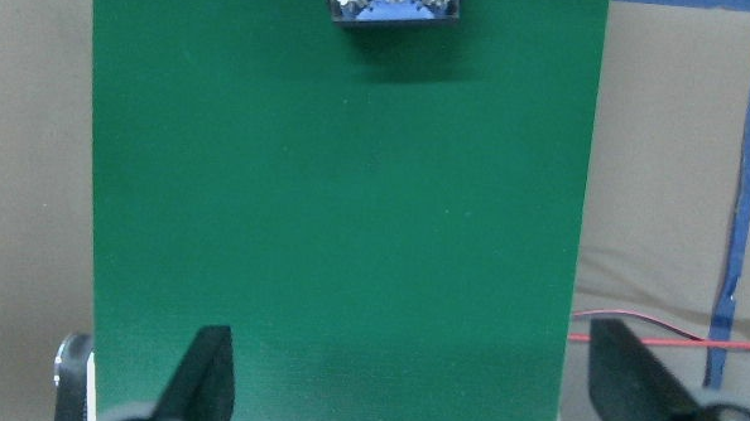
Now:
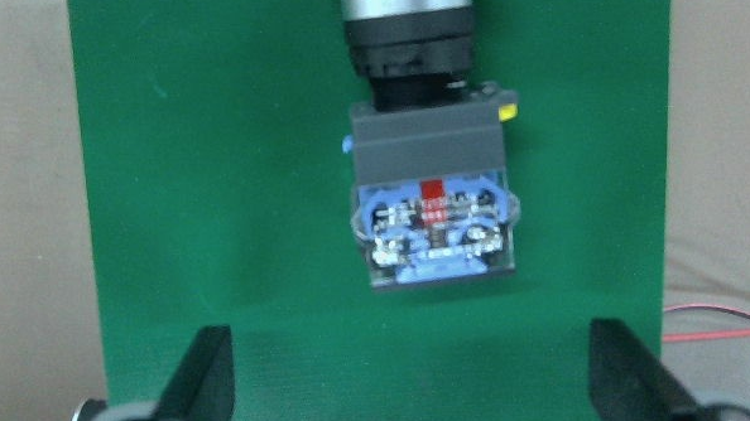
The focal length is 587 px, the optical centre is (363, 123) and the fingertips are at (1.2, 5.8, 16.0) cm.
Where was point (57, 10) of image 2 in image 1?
out of view
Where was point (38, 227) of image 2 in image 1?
[46, 178]
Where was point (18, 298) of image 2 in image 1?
[22, 239]
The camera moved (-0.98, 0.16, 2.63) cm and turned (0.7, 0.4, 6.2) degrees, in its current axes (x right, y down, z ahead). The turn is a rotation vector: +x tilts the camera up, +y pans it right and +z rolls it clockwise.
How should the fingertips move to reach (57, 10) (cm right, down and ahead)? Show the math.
Match in image 1: out of view, so can't triangulate
Estimated depth ≈ 21.1 cm
Right of the camera = (x - centre x) × depth / focal length = (57 - 363) × 21.1 / 587 = -11.0 cm
Down from the camera = (y - centre y) × depth / focal length = (10 - 123) × 21.1 / 587 = -4.1 cm
Offset = (right, down, depth) - fingertips = (-11.0, -4.1, 21.1) - (1.2, 5.8, 16.0) = (-12.2, -9.9, 5.1) cm
Between the fingers? no
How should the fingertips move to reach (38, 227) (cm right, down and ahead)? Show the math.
Match in image 1: (46, 178)
Lens distortion: small, but the point shifts too little to triangulate reliably
Estimated depth ≈ 22.1 cm
Right of the camera = (x - centre x) × depth / focal length = (38 - 363) × 22.1 / 587 = -12.2 cm
Down from the camera = (y - centre y) × depth / focal length = (227 - 123) × 22.1 / 587 = 3.9 cm
Offset = (right, down, depth) - fingertips = (-12.2, 3.9, 22.1) - (1.2, 5.8, 16.0) = (-13.4, -1.9, 6.1) cm
Between the fingers? no
